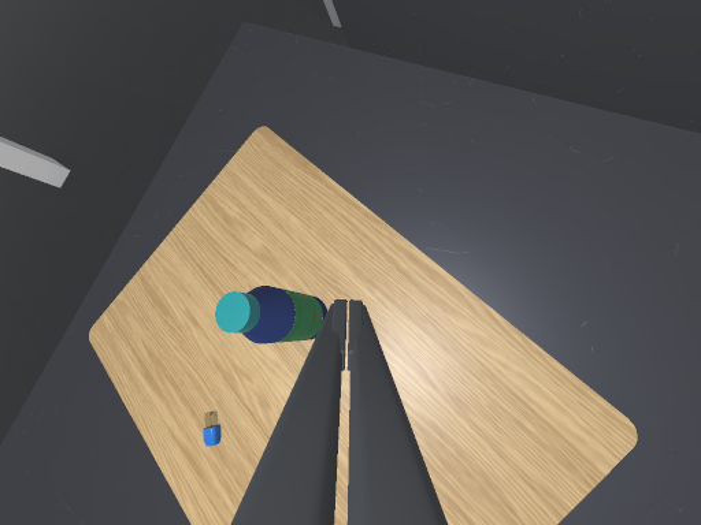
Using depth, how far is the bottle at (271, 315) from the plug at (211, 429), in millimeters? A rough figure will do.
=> 192 mm
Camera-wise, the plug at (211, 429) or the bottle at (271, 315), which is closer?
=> the bottle
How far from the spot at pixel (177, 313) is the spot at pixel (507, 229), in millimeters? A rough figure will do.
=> 398 mm
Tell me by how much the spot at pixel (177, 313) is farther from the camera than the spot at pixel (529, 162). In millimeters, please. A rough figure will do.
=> 93 mm
